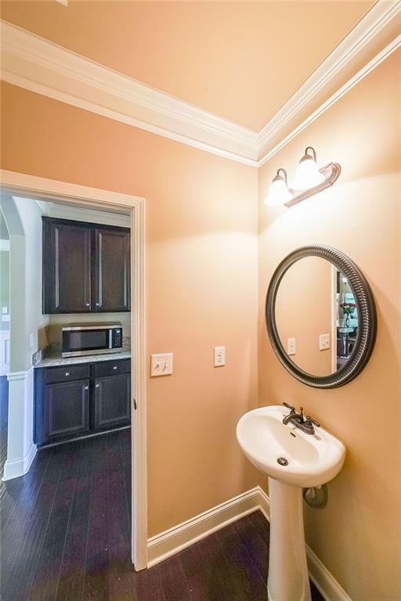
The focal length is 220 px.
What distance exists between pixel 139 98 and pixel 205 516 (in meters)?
2.63

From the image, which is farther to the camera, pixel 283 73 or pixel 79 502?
pixel 79 502

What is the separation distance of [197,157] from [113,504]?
2633 mm

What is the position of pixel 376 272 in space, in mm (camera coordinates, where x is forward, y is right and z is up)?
(967, 778, 123)

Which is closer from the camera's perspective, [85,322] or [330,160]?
[330,160]

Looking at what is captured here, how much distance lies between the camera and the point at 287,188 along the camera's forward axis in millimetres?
1341

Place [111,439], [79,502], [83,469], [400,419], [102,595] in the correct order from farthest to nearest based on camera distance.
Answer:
[111,439], [83,469], [79,502], [102,595], [400,419]

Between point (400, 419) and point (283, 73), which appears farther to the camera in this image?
point (283, 73)

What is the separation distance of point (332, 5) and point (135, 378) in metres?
1.93

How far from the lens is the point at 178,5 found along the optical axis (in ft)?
2.88

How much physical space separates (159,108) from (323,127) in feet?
3.07

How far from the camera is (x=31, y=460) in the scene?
2.12 meters

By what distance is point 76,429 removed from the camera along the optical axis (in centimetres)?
241

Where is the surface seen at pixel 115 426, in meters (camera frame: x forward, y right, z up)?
(2.65, -1.03, -1.53)

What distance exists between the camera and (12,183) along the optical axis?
102 cm

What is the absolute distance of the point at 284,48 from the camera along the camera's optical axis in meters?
1.04

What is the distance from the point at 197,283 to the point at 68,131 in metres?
1.06

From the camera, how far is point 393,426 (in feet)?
2.98

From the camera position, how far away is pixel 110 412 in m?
2.59

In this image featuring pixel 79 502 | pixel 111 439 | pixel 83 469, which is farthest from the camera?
pixel 111 439

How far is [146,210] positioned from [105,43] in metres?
0.72

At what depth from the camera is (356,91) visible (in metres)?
1.03

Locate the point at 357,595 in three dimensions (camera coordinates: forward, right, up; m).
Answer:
(1.03, 0.74, -1.39)
